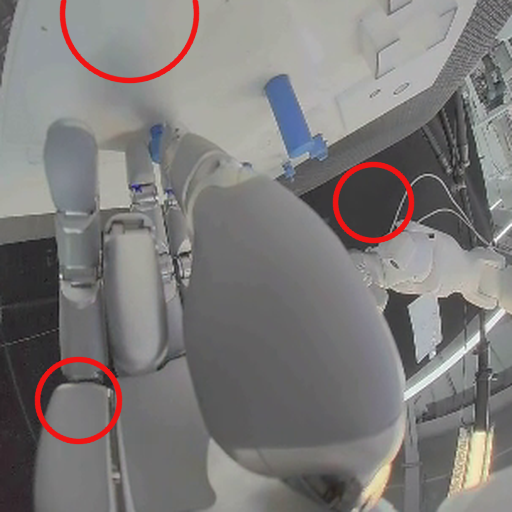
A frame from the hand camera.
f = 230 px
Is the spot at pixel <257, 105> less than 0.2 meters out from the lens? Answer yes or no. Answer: yes
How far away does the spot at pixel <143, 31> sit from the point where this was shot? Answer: 0.063 meters
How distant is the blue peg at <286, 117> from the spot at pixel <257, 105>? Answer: 0.050 meters
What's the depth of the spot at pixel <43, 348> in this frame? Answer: 0.460 meters
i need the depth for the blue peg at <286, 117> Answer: 0.114 meters
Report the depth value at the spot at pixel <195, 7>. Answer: 0.064 meters
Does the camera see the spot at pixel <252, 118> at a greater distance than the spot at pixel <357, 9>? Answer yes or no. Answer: yes
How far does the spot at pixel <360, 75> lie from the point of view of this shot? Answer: 0.160 meters
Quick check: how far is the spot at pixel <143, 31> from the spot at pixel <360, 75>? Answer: 0.176 meters
